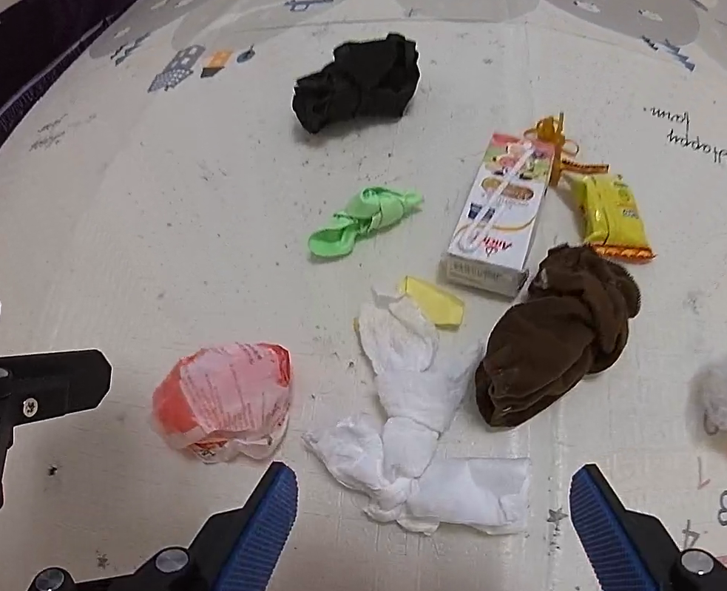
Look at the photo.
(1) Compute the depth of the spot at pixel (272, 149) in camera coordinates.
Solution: 39.5 centimetres.
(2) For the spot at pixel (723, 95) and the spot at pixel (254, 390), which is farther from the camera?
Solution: The spot at pixel (723, 95).
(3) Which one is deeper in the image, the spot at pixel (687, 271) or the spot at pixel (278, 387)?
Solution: The spot at pixel (687, 271).
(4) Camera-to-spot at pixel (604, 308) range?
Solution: 22.6 centimetres.
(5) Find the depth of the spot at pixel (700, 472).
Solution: 22.2 centimetres.
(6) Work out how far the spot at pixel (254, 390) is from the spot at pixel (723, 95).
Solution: 61.8 centimetres.
